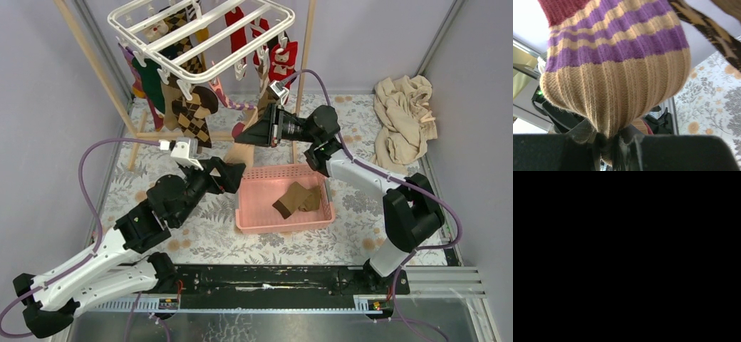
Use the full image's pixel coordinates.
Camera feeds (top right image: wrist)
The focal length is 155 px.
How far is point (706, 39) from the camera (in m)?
0.591
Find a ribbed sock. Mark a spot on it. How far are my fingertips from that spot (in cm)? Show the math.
Where the fingertips would meet: at (606, 106), depth ≈ 14.9 cm
Ribbed sock: at (615, 82), depth ≈ 7.8 cm
Ahead = object depth − fingertip depth = 7.8 − 14.9 = -7.1 cm
Right of the fingertips ≈ 0.5 cm
Down from the fingertips ≈ -2.1 cm
Total distance = √(ahead² + right² + down²) = √((-7.1)² + 0.5² + (-2.1)²) = 7.4 cm
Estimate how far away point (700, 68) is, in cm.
59.1
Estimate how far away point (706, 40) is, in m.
0.592
